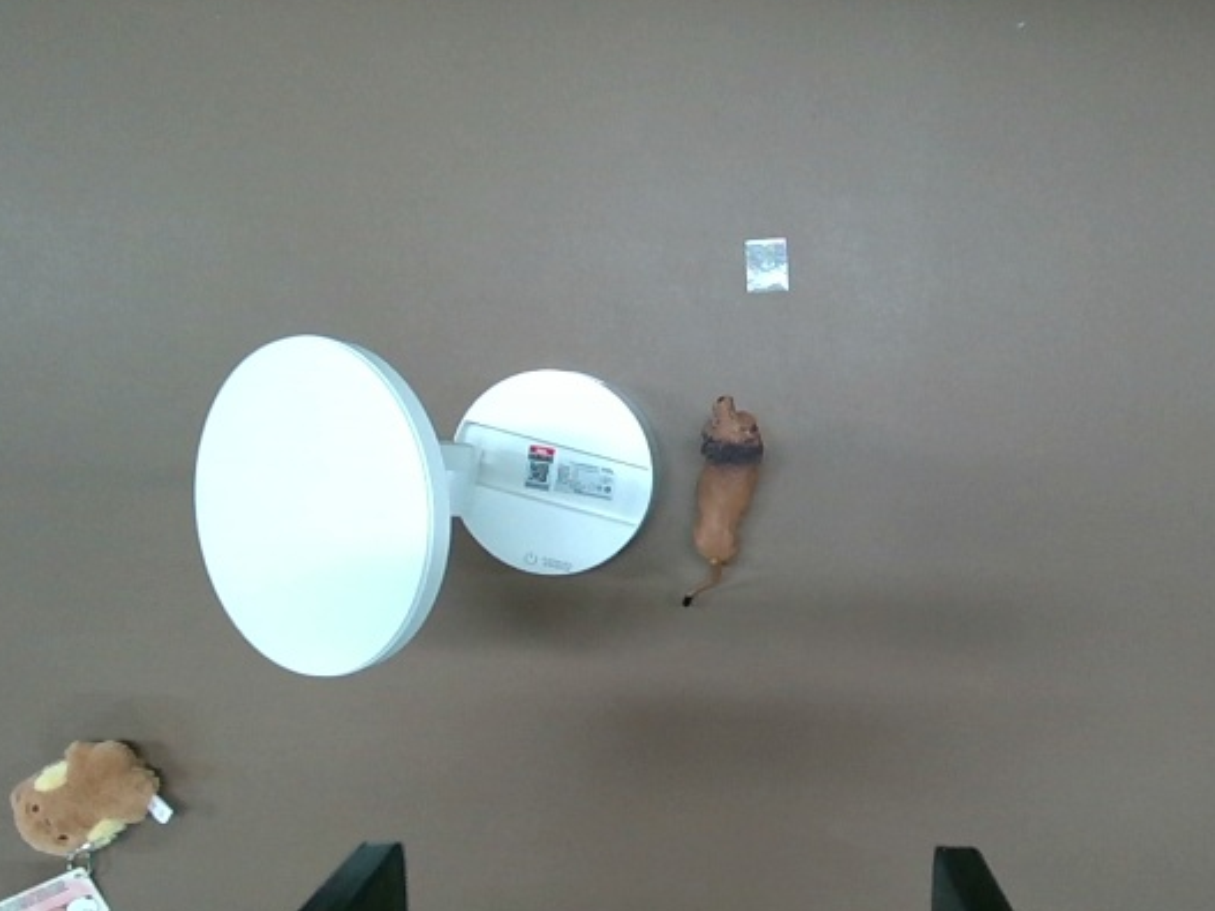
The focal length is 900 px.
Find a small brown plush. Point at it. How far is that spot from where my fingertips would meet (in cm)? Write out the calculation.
Where the fingertips would meet: at (672, 866), depth ≈ 16.4 cm
Small brown plush: at (93, 794), depth ≈ 54.6 cm
Ahead = object depth − fingertip depth = 54.6 − 16.4 = 38.2 cm
Right of the fingertips ≈ -38.2 cm
Down from the fingertips ≈ 10.2 cm
Straight-line distance = √(ahead² + right² + down²) = √(38.2² + (-38.2)² + 10.2²) = 55.0 cm
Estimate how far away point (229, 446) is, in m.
0.32
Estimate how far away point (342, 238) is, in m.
0.53
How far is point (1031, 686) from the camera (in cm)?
54.6
